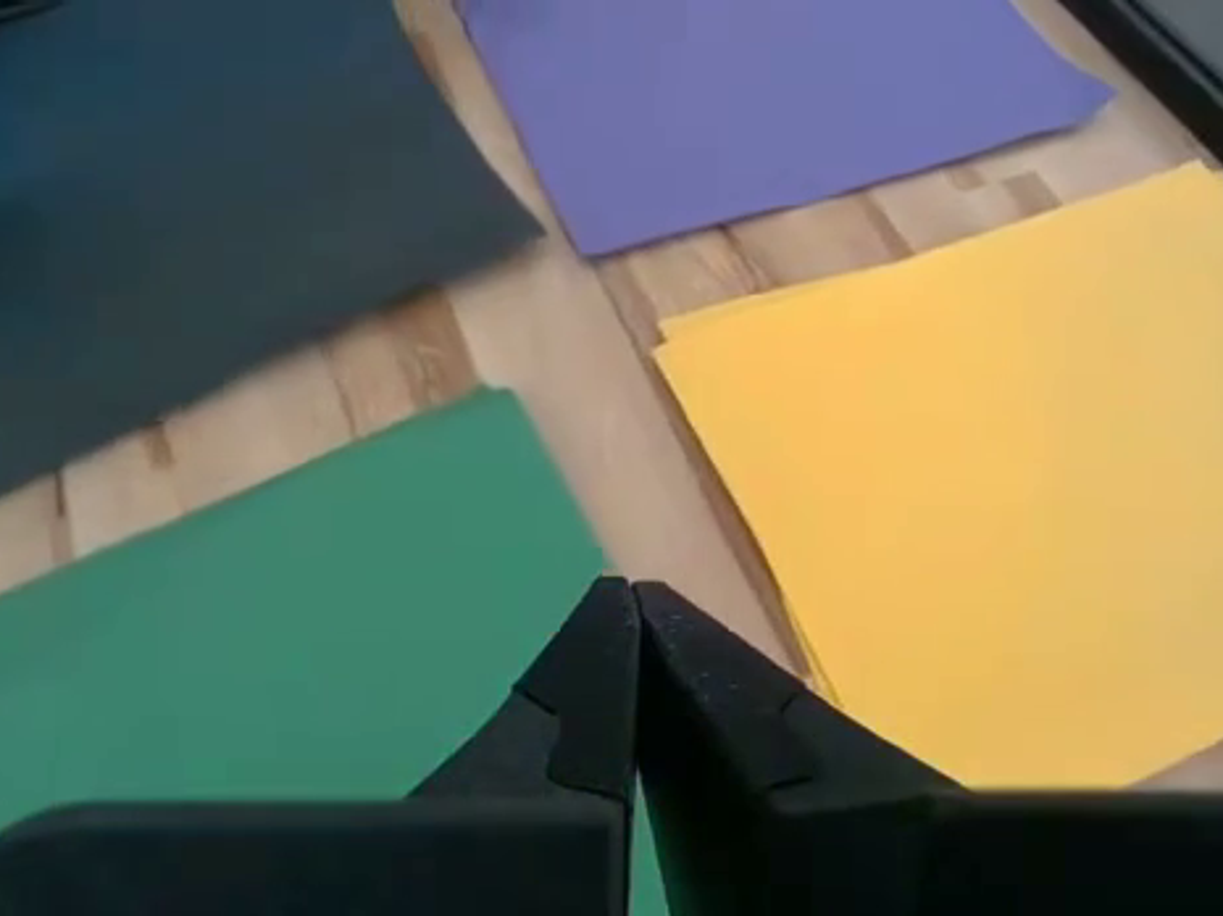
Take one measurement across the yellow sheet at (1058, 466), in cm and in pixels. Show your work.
True size ≈ 25.2 cm
Opposite edges: (988, 231), (1150, 774)
Size in pixels = √((1150 - 988)² + (774 - 231)²) = 567 px
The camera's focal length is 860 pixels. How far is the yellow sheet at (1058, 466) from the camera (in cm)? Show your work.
Depth = focal length × true size / size in pixels = 860 × 25.2 / 567 = 38.2 cm
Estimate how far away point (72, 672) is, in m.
0.32
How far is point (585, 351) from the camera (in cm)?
38.5
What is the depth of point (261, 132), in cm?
44.4
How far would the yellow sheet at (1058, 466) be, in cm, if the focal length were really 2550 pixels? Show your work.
Depth = focal length × true size / size in pixels = 2550 × 25.2 / 567 = 113.3 cm
